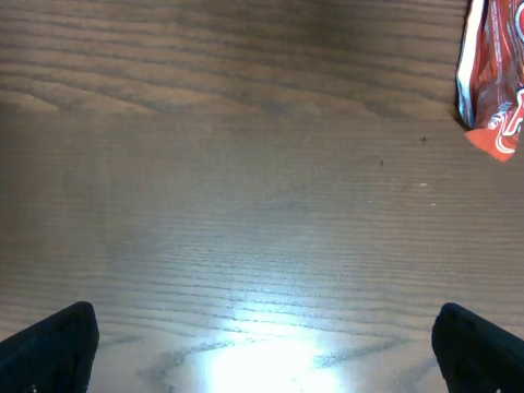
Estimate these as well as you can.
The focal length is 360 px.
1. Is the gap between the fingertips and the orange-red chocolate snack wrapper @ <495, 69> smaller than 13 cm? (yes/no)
No.
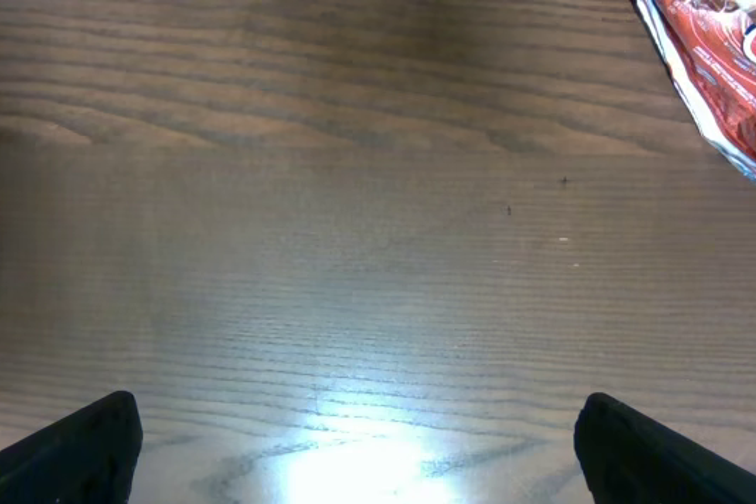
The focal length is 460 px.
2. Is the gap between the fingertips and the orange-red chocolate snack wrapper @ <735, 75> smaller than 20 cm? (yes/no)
No.
